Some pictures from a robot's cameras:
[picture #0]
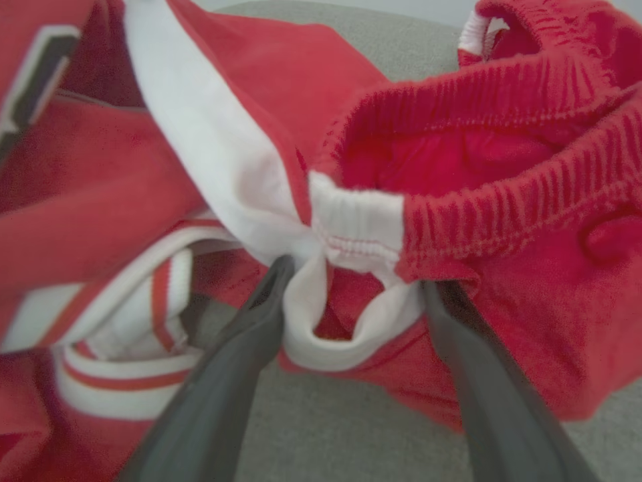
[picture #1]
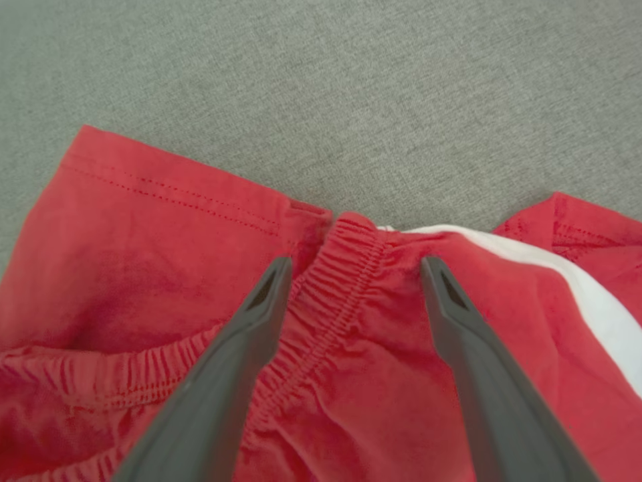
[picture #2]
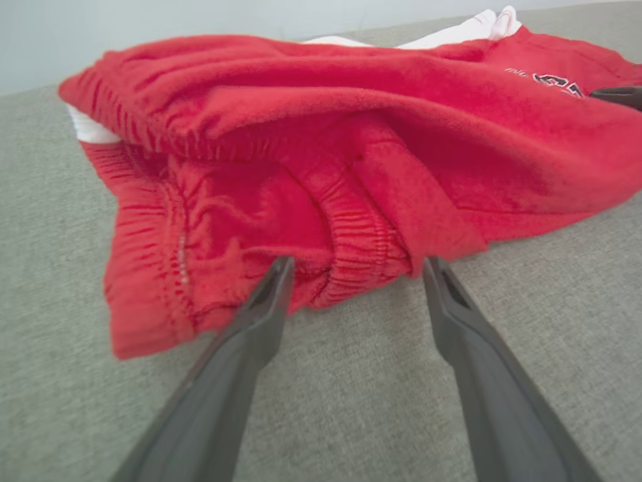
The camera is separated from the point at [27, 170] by 16.3 cm.
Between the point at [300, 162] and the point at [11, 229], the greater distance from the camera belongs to the point at [11, 229].
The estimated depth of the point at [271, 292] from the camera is 9.0 cm.
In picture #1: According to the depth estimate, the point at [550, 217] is 12.2 cm from the camera.
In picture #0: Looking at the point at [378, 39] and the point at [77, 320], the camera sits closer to the point at [77, 320].
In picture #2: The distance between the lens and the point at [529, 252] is 12.8 cm.
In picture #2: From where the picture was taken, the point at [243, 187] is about 11.0 cm away.
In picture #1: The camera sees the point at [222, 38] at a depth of 16.8 cm.
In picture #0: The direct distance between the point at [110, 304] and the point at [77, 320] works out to 0.6 cm.
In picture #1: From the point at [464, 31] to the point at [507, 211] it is 8.7 cm.
